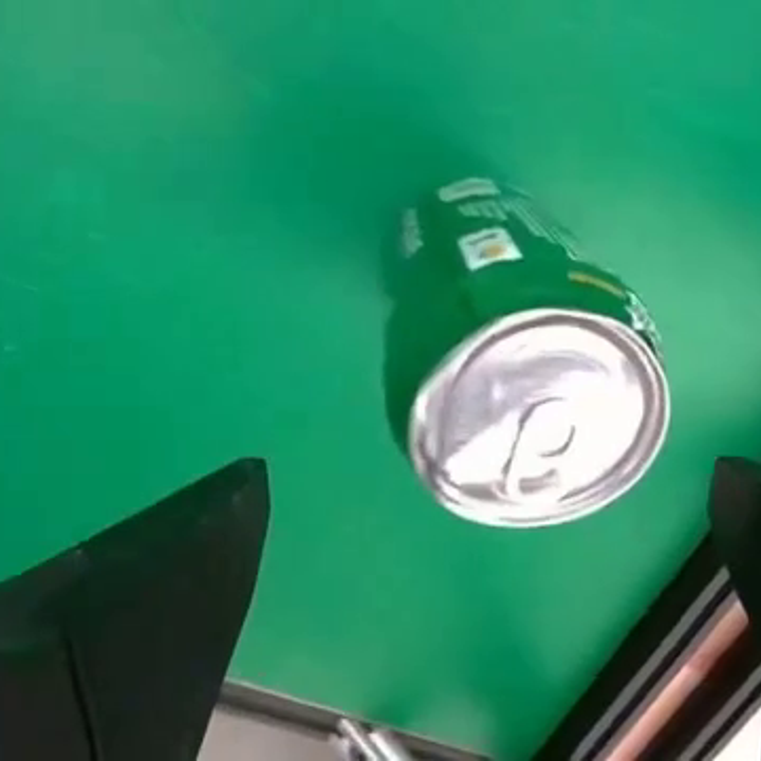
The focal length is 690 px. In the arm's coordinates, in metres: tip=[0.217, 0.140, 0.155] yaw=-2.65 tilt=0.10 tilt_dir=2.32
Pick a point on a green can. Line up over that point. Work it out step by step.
Green can: pixel (523, 379)
Where the gripper would land: (486, 386)
Gap right in the picture ≈ 0.007 m
Gap up in the picture ≈ 0.001 m
Picture right, in the arm's axes = (cos(yaw), sin(yaw)) = (cos(-2.65), sin(-2.65)) = (-0.882, -0.472)
Picture up, in the arm's axes = (-sin(yaw), cos(yaw)) = (0.472, -0.882)
Move = gap right × picture right + gap up × picture up = 0.007 × (-0.882, -0.472) + 0.001 × (0.472, -0.882) = (-0.006, -0.004) m
Target = tip + move = (0.217, 0.140) + (-0.006, -0.004) = (0.211, 0.136) m
Distance to move = √((-0.006)² + (-0.004)²) = 0.007 m
Already lined up (within 0.02 m)? 0.007 < 0.02, so yes
